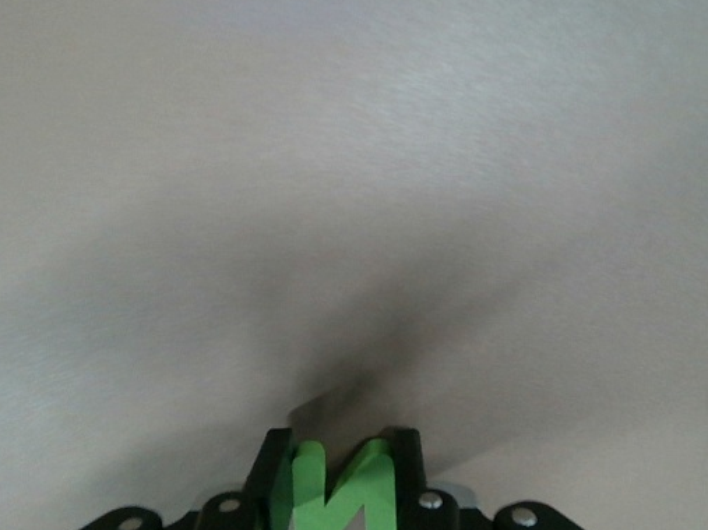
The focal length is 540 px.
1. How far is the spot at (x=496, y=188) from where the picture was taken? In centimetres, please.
14.7 centimetres
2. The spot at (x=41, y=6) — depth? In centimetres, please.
14.6 centimetres
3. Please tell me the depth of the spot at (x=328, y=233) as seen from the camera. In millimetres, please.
151 millimetres
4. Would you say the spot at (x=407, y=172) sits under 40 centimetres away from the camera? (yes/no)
yes
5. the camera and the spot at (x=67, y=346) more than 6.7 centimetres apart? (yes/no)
yes
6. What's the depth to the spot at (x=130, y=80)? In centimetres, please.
14.8 centimetres
